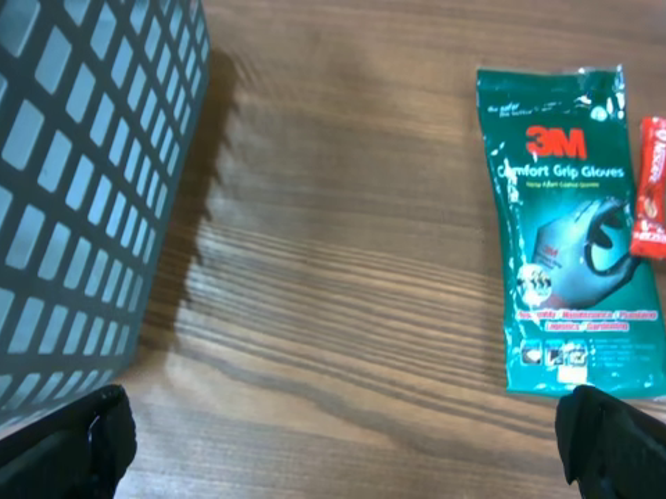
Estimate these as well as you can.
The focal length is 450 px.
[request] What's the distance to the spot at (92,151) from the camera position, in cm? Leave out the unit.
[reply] 24.1
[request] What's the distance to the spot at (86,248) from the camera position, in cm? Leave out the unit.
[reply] 25.3
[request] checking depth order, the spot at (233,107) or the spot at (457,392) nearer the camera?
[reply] spot at (457,392)
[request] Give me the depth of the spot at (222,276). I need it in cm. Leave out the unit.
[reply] 38.3
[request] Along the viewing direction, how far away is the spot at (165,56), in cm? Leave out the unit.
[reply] 31.0
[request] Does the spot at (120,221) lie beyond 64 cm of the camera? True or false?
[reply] false
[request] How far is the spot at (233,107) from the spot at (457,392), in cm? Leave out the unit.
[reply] 32.4
